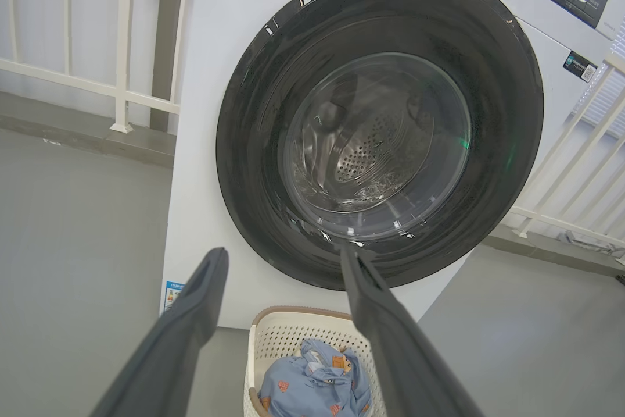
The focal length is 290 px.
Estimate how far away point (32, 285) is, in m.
0.57
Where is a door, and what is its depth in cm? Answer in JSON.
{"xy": [252, 145], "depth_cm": 39.4}
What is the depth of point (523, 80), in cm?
36.2
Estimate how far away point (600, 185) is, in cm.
157.2
